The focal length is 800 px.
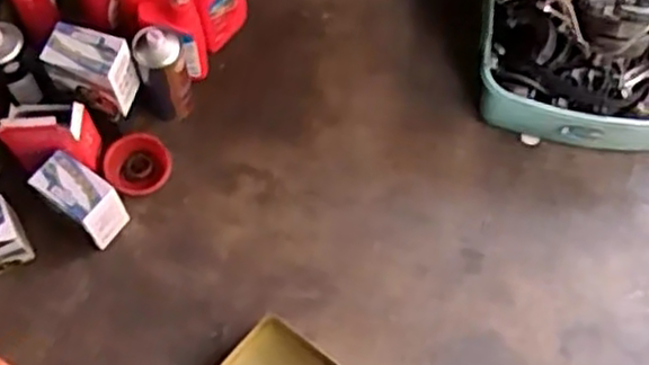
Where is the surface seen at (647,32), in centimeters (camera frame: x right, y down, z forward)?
(58.1, -27.1, 143.6)

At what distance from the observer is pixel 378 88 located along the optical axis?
1.664 m

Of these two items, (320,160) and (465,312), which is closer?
(465,312)

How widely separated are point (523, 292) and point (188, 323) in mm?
610

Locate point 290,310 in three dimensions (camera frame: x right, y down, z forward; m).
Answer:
(-0.060, 0.223, 1.413)

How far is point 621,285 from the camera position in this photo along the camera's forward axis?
4.927ft

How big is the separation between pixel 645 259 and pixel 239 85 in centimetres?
87.3

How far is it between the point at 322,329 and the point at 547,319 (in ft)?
1.336

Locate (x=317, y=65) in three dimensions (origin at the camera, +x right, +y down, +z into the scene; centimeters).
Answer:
(-1.6, -24.9, 171.1)

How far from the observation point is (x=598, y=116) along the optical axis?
57.44 inches

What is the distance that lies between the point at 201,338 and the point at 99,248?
0.257 m

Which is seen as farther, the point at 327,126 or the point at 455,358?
the point at 327,126

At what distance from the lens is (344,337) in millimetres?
1401

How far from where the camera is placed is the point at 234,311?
1.409 meters

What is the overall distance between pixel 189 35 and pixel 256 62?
22.4 centimetres

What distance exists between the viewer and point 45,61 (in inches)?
54.00

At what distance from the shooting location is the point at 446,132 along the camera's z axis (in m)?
1.611

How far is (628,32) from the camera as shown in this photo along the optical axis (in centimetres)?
144.5

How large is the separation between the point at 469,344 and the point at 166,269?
56.2 centimetres

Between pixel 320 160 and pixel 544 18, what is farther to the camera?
pixel 320 160

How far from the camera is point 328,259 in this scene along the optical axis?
144.6 cm
